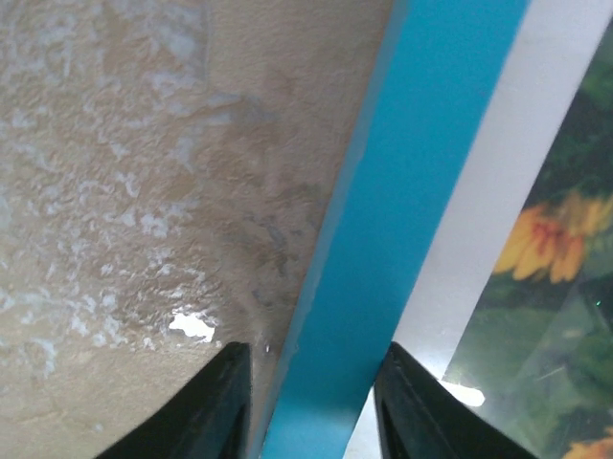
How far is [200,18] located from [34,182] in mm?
55

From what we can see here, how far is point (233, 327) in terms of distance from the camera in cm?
10.1

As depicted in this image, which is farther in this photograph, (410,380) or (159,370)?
(159,370)

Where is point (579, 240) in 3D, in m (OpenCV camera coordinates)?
(0.069, 0.002, 0.094)

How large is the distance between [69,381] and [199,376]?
0.189ft

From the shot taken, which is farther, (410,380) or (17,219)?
(17,219)

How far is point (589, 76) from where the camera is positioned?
0.083m

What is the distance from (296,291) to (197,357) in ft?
0.111

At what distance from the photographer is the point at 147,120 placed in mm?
86

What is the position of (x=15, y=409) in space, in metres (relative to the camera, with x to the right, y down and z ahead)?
(-0.083, 0.051, 0.106)

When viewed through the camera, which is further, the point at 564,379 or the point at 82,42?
the point at 564,379

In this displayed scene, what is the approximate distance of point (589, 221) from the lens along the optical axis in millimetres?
93

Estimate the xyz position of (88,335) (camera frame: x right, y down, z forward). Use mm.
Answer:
(-59, 28, 100)

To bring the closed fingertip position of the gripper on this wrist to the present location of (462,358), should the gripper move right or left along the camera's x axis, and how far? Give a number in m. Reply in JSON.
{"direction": "right", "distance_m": 0.041}

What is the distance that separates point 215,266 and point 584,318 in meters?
0.100

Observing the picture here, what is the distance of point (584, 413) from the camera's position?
0.352 ft

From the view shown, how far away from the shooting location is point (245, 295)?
0.099 meters

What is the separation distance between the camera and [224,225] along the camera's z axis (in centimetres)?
9.3

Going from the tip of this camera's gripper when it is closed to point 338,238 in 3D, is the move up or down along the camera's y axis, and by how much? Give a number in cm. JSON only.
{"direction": "up", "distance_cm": 3.2}

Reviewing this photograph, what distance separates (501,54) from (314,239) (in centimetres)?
5.5

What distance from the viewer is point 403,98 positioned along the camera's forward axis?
6.9 centimetres

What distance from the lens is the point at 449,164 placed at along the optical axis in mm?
72

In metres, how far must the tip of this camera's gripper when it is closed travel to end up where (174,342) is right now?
0.038

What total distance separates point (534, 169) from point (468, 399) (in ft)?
0.218

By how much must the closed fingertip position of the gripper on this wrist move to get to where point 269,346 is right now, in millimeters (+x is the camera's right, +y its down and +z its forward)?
(-12, -2, 8)
